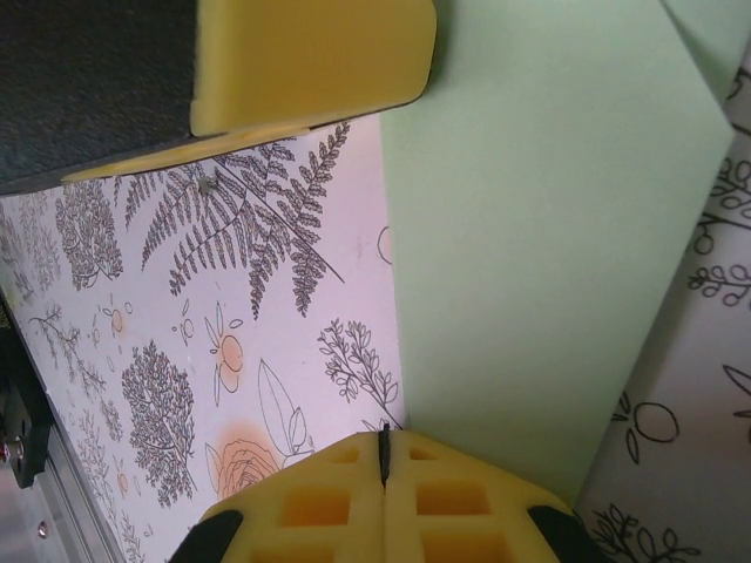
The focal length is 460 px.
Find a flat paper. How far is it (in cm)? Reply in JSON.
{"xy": [541, 235], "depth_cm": 7.3}
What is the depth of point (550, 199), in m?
0.072
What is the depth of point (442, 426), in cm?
8.8
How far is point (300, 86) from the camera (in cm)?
6.1
